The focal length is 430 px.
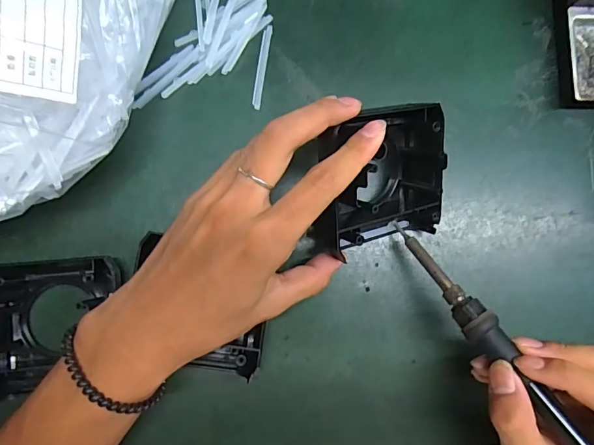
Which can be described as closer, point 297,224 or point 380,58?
point 297,224

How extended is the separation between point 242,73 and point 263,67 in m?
0.016

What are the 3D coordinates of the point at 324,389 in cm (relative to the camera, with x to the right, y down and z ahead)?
(2.0, 11.9, 31.0)

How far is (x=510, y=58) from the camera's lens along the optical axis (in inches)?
13.31

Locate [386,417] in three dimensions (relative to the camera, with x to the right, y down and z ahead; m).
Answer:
(0.063, 0.137, 0.305)

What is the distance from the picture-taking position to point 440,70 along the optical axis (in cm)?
33.6

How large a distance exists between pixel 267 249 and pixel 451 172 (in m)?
0.184

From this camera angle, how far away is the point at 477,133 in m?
0.330

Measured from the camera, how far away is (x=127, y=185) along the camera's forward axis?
317mm

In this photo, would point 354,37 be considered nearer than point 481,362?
No

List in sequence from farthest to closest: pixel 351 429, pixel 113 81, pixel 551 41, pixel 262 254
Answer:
pixel 551 41, pixel 351 429, pixel 113 81, pixel 262 254

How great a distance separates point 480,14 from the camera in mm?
343

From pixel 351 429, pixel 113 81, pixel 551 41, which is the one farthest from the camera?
pixel 551 41

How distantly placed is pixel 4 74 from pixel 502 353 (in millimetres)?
303

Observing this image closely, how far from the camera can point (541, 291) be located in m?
0.322

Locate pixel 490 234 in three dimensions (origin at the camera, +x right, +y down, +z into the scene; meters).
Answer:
(0.144, 0.009, 0.324)

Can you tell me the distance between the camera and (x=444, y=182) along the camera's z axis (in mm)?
328

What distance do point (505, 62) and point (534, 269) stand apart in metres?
0.161

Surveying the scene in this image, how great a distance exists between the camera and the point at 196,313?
219 mm

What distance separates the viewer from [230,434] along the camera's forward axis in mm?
305

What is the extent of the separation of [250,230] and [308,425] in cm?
17.6

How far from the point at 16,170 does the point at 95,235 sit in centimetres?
7.9

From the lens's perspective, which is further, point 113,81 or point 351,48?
point 351,48
